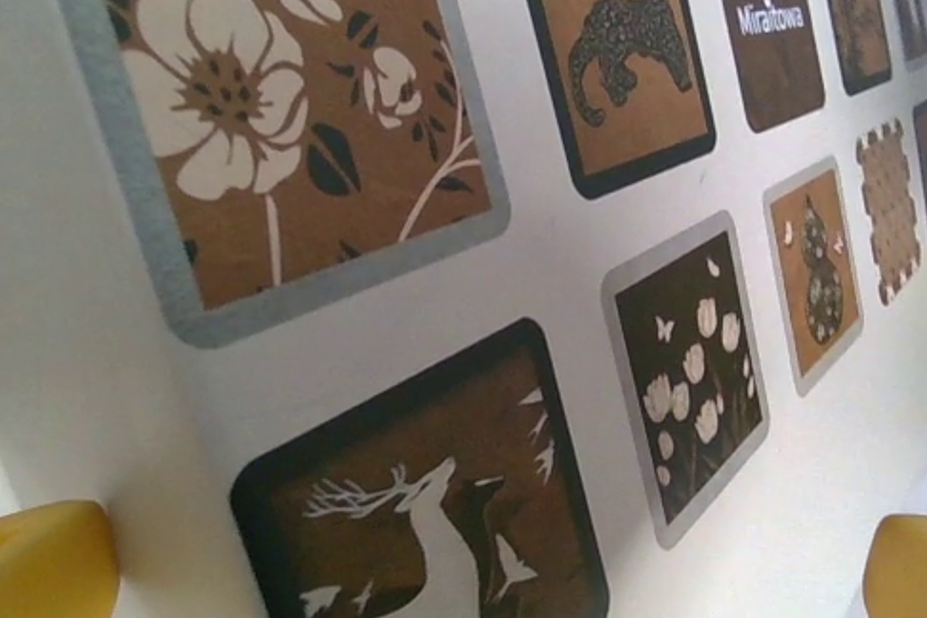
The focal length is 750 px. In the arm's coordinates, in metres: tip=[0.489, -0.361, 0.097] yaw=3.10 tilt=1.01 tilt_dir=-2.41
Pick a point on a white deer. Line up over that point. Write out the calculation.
White deer: pixel (447, 590)
Going straight down, the gripper lands at: (472, 545)
Gap right in the image ≈ -0.003 m
Gap up in the image ≈ -0.005 m
Image right, in the arm's axes = (cos(yaw), sin(yaw)) = (cos(3.10), sin(3.10)) = (-0.999, 0.042)
Image up, in the arm's axes = (-sin(yaw), cos(yaw)) = (-0.042, -0.999)
Move = gap right · image right + gap up · image up = -0.003 · (-0.999, 0.042) + (-0.005) · (-0.042, -0.999) = (0.003, 0.005) m
Goal = tip + move = (0.489, -0.361) + (0.003, 0.005) = (0.492, -0.356) m
Distance to move = √(0.003² + 0.005²) = 0.006 m
Lined up before moving (within 0.02 m)? 0.006 < 0.02, so yes
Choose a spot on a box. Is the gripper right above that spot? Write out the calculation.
Box: pixel (786, 575)
Going straight down, the gripper lands at: (472, 545)
Gap right in the image ≈ 0.085 m
Gap up in the image ≈ -0.015 m
Image right, in the arm's axes = (cos(yaw), sin(yaw)) = (cos(3.10), sin(3.10)) = (-0.999, 0.042)
Image up, in the arm's axes = (-sin(yaw), cos(yaw)) = (-0.042, -0.999)
Move = gap right · image right + gap up · image up = 0.085 · (-0.999, 0.042) + (-0.015) · (-0.042, -0.999) = (-0.084, 0.019) m
Goal = tip + move = (0.489, -0.361) + (-0.084, 0.019) = (0.405, -0.342) m
Distance to move = √((-0.084)² + 0.019²) = 0.086 m
Lined up (within 0.02 m)? 0.086 ≥ 0.02, so no
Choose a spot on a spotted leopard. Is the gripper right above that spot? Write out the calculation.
Spotted leopard: pixel (615, 31)
Going straight down, the gripper lands at: (472, 545)
Gap right in the image ≈ 0.026 m
Gap up in the image ≈ 0.079 m
Image right, in the arm's axes = (cos(yaw), sin(yaw)) = (cos(3.10), sin(3.10)) = (-0.999, 0.042)
Image up, in the arm's axes = (-sin(yaw), cos(yaw)) = (-0.042, -0.999)
Move = gap right · image right + gap up · image up = 0.026 · (-0.999, 0.042) + 0.079 · (-0.042, -0.999) = (-0.029, -0.078) m
Goal = tip + move = (0.489, -0.361) + (-0.029, -0.078) = (0.460, -0.439) m
Distance to move = √((-0.029)² + (-0.078)²) = 0.083 m
Lined up (within 0.02 m)? 0.083 ≥ 0.02, so no
